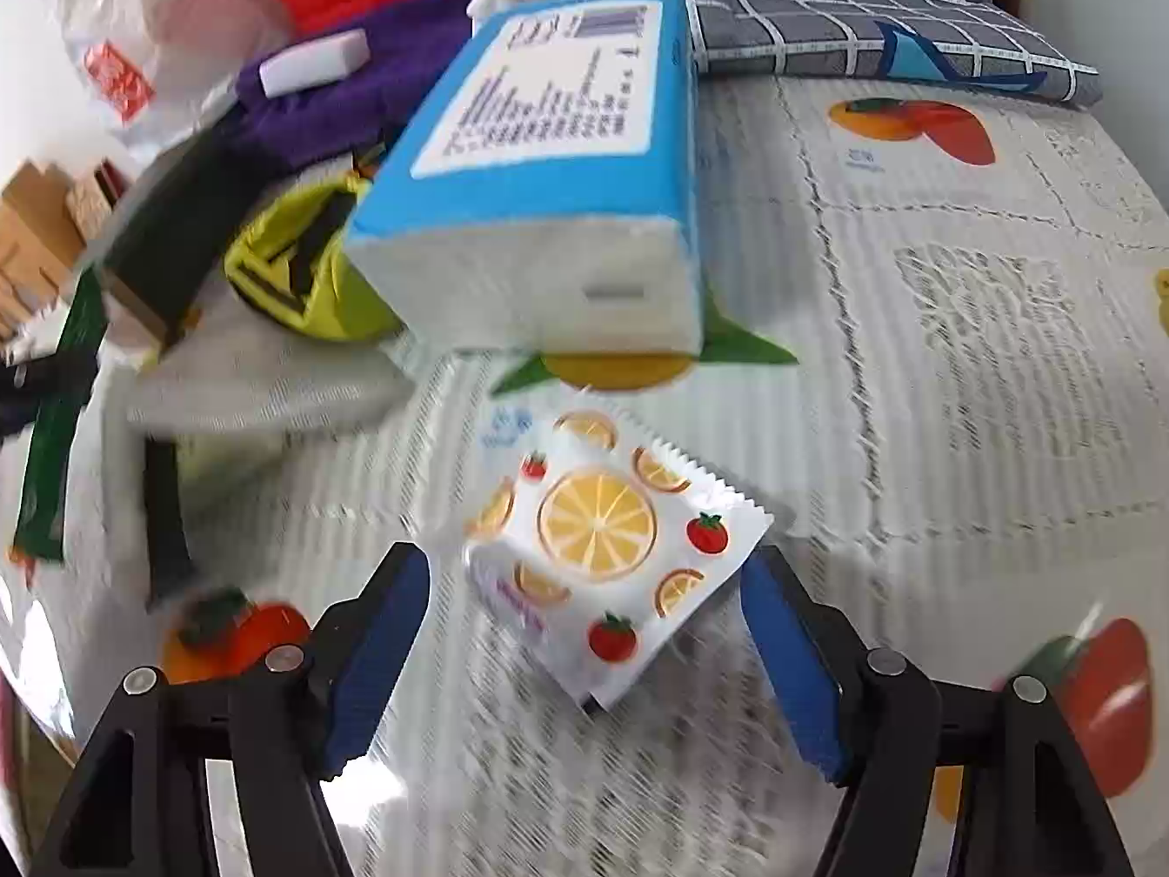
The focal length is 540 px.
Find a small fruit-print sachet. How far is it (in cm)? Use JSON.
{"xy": [605, 534], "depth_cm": 12.8}
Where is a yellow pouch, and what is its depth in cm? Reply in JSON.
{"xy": [286, 263], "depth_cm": 19.3}
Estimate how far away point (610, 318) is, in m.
0.141
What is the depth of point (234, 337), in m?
0.171
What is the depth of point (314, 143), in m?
0.253
